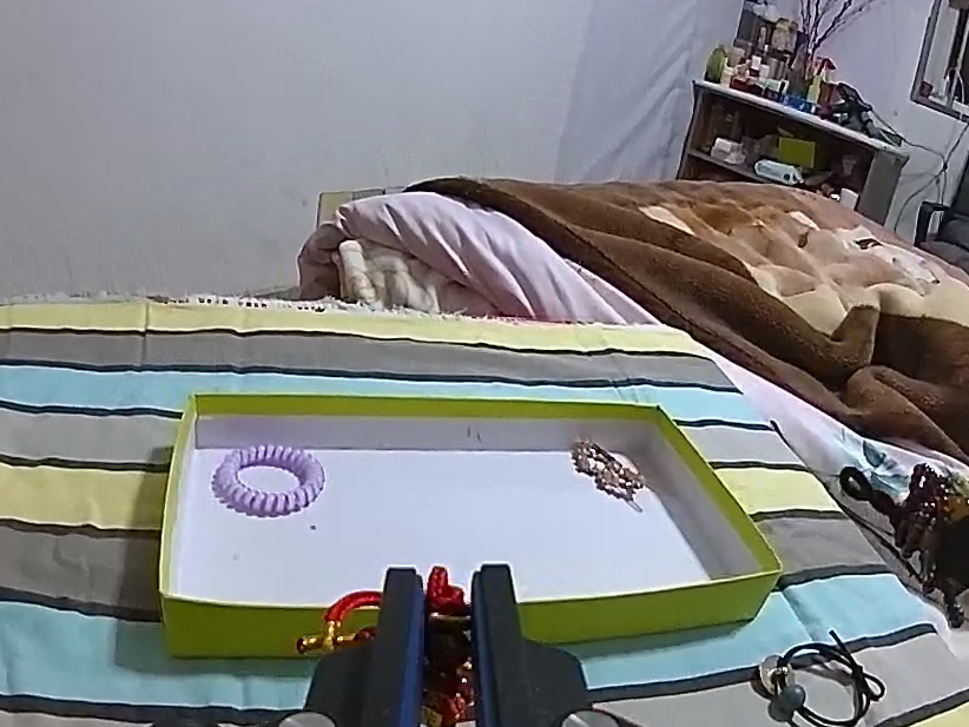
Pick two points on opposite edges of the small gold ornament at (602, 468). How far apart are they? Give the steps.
True span ~ 4.8 cm
Edge pixels: (569, 453), (643, 488)
Span in the image = sqrt((643 - 569)**2 + (488 - 453)**2) = 82 px
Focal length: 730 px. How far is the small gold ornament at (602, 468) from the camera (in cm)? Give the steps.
Depth = focal length * true span / span in the image = 730 * 4.8 / 82 = 42.7 cm
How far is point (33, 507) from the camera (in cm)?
31.4
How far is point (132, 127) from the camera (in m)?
1.193
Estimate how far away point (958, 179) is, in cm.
200.2
